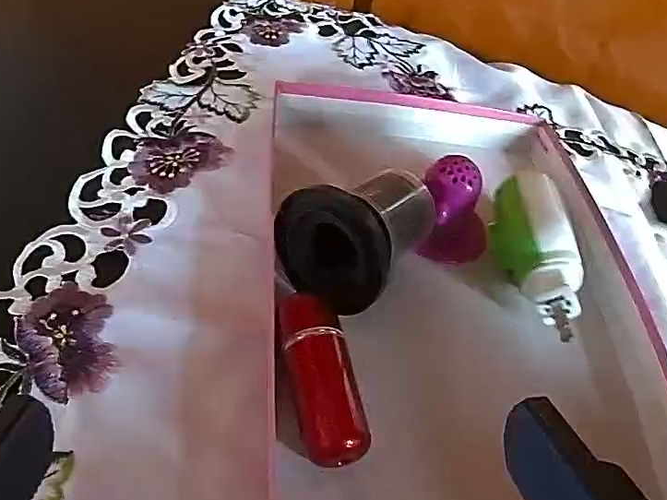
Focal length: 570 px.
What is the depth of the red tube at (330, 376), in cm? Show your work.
True span ≈ 2.4 cm
Endpoints: (292, 386), (352, 371)
Apparent span = √((352 - 292)² + (386 - 371)²) = 62 px
Depth = focal length × true span / apparent span = 570 × 2.4 / 62 = 22.1 cm
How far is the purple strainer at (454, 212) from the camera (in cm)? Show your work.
True span ≈ 5.7 cm
Endpoints: (449, 263), (460, 155)
Apparent span = √((460 - 449)² + (263 - 155)²) = 109 px
Depth = focal length × true span / apparent span = 570 × 5.7 / 109 = 29.8 cm
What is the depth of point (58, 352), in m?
0.230
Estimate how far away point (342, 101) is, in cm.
34.8
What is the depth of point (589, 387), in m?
0.243
